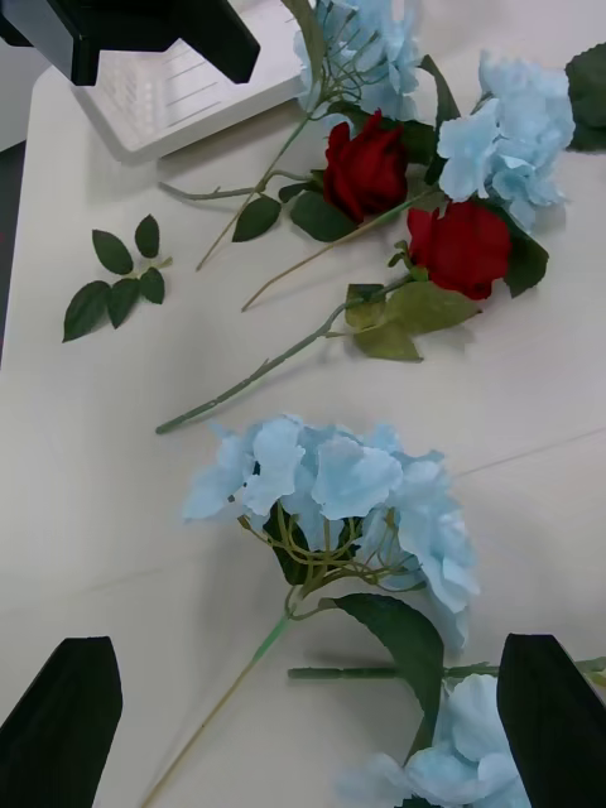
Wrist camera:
Input: need width of the flower at pixel (467, 248)
Report lengths in inches. Leave out the unit.
Output: 2.6
